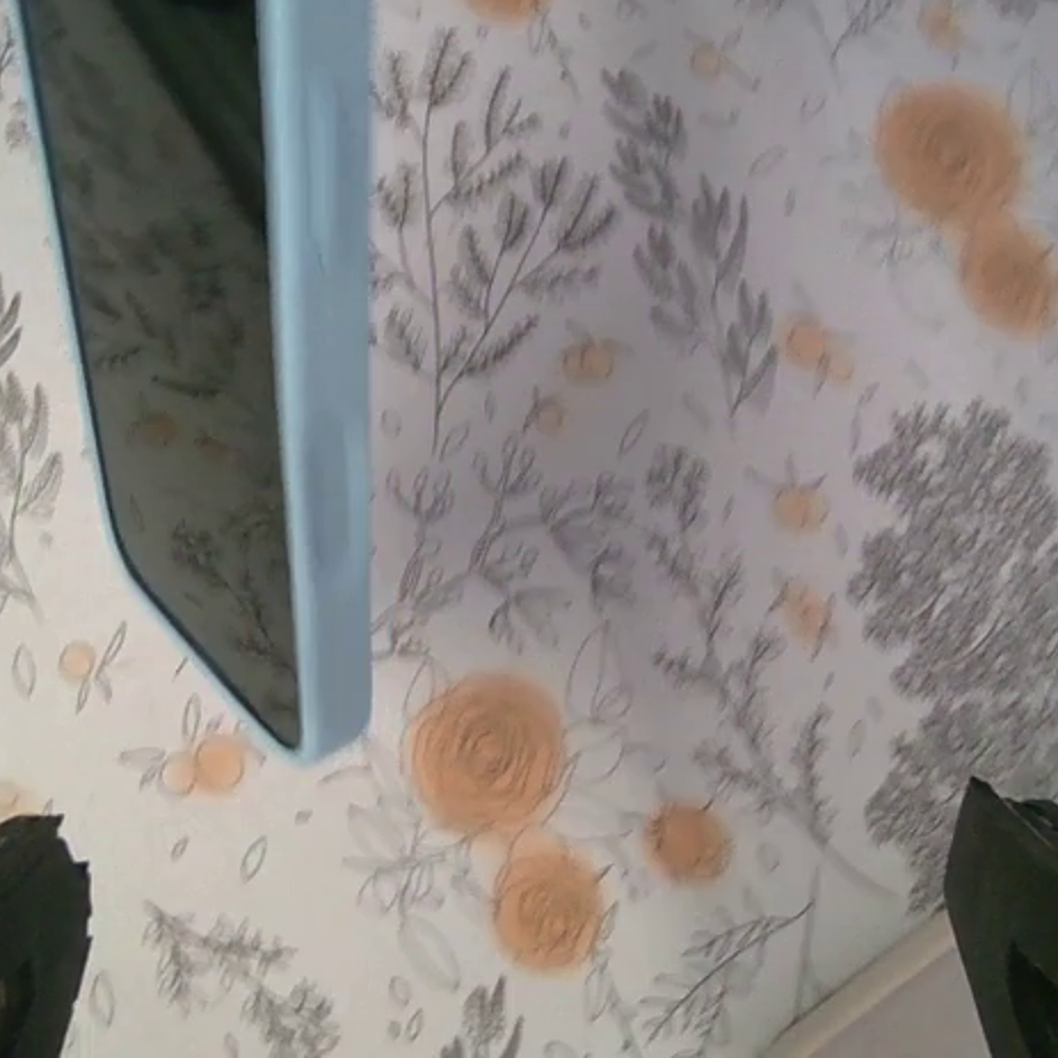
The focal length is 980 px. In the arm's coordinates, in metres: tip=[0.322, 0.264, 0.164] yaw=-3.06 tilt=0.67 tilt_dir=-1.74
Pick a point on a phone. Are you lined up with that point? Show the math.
Phone: at (254, 30)
Where the gripper would land if it went straight down: (431, 777)
Error right in the picture ~ -0.029 m
Error up in the picture ~ 0.078 m
Picture right, in the arm's axes = (cos(yaw), sin(yaw)) = (cos(-3.06), sin(-3.06)) = (-0.997, -0.082)
Picture up, in the arm's axes = (-sin(yaw), cos(yaw)) = (0.082, -0.997)
Move = error right * picture right + error up * picture up = -0.029 * (-0.997, -0.082) + 0.078 * (0.082, -0.997) = (0.035, -0.075) m
Goal = tip + move = (0.322, 0.264) + (0.035, -0.075) = (0.357, 0.189) m
Length of the move = sqrt(0.035**2 + (-0.075)**2) = 0.083 m
Lined up (within 0.02 m)? 0.083 >= 0.02, so no
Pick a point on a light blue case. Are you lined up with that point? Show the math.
Light blue case: at (323, 439)
Where the gripper would land if it went straight down: (431, 777)
Error right in the picture ~ -0.022 m
Error up in the picture ~ 0.047 m
Picture right, in the arm's axes = (cos(yaw), sin(yaw)) = (cos(-3.06), sin(-3.06)) = (-0.997, -0.082)
Picture up, in the arm's axes = (-sin(yaw), cos(yaw)) = (0.082, -0.997)
Move = error right * picture right + error up * picture up = -0.022 * (-0.997, -0.082) + 0.047 * (0.082, -0.997) = (0.026, -0.045) m
Goal = tip + move = (0.322, 0.264) + (0.026, -0.045) = (0.348, 0.219) m
Length of the move = sqrt(0.026**2 + (-0.045)**2) = 0.052 m
Lined up (within 0.02 m)? 0.052 >= 0.02, so no
